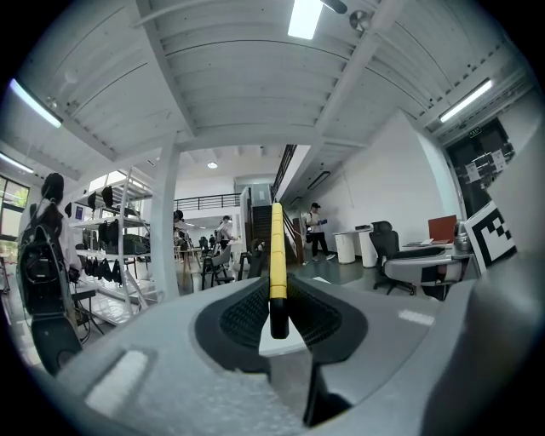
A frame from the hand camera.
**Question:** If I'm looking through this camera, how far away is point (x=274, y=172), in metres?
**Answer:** Estimated at 7.311 metres.

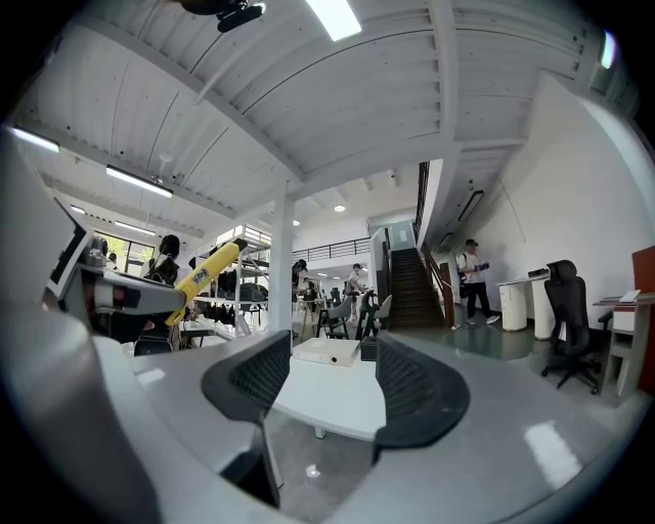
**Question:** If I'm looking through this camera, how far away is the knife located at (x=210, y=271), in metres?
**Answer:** Estimated at 0.183 metres.

